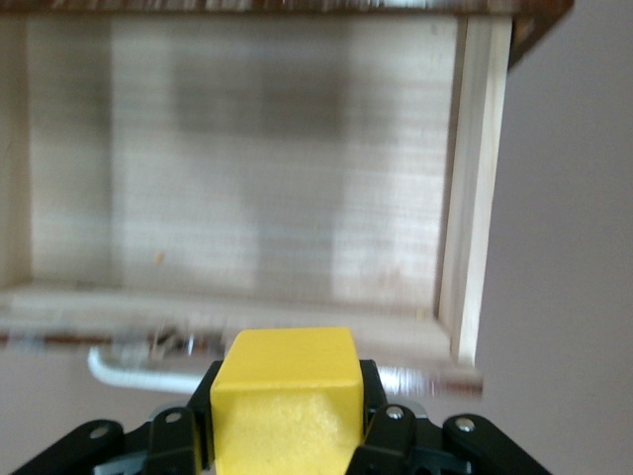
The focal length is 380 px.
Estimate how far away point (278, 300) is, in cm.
27.0
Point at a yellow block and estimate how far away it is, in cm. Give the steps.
Location: (287, 390)
Opposite edges: (211, 401), (362, 401)
Apparent size = 362 - 211 = 151 px
True size ≈ 4.7 cm
Distance from the camera = focal length · true size / apparent size = 380 · 4.7 / 151 = 11.8 cm
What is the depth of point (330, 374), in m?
0.12
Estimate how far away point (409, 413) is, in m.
0.11
